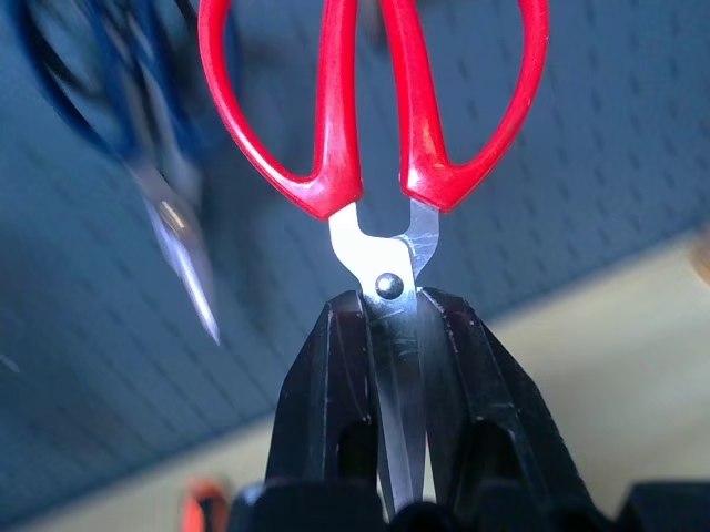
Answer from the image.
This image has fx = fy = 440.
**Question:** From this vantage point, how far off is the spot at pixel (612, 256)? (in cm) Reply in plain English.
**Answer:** The distance between the lens and the spot at pixel (612, 256) is 31.3 cm.

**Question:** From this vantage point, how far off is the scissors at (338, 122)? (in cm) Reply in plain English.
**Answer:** The distance between the lens and the scissors at (338, 122) is 9.6 cm.

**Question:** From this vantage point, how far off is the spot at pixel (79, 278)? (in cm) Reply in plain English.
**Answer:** The distance between the lens and the spot at pixel (79, 278) is 26.1 cm.

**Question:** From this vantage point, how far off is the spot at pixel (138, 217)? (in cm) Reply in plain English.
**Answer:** The distance between the lens and the spot at pixel (138, 217) is 24.4 cm.

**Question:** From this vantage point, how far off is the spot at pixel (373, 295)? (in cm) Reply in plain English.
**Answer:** The distance between the lens and the spot at pixel (373, 295) is 9.9 cm.

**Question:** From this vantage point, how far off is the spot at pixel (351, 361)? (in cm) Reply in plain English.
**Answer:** The distance between the lens and the spot at pixel (351, 361) is 7.3 cm.

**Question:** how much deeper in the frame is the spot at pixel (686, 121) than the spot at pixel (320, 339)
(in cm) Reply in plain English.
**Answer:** Along the optical axis, the spot at pixel (686, 121) lies beyond the spot at pixel (320, 339) by 18.8 cm.

